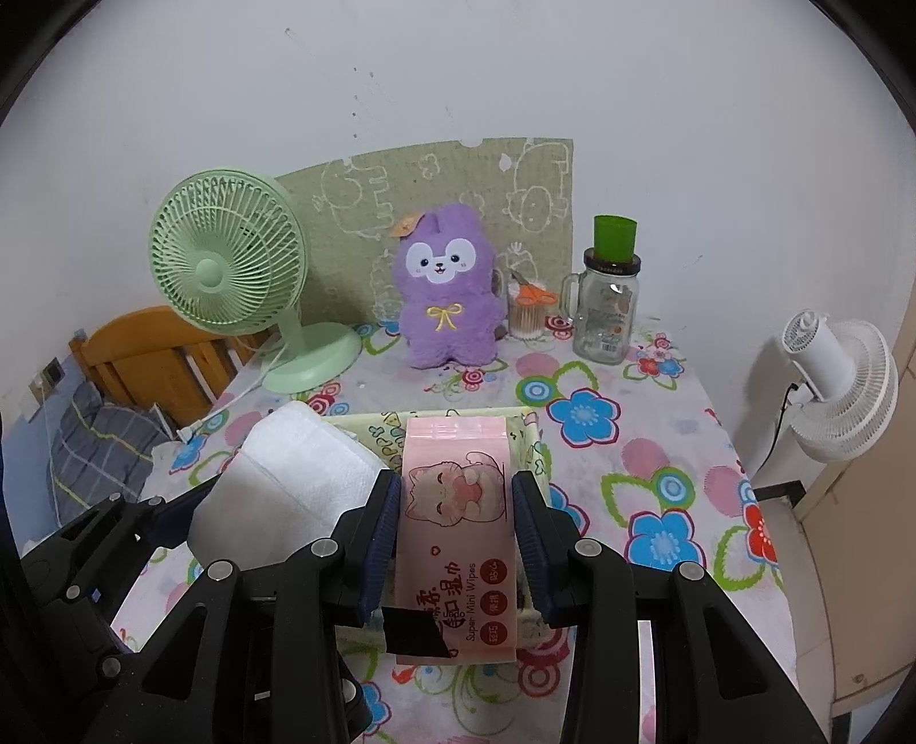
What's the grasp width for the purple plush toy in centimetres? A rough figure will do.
12 cm
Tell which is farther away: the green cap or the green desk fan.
the green cap
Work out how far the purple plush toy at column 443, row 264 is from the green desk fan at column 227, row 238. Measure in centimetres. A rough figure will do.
26 cm
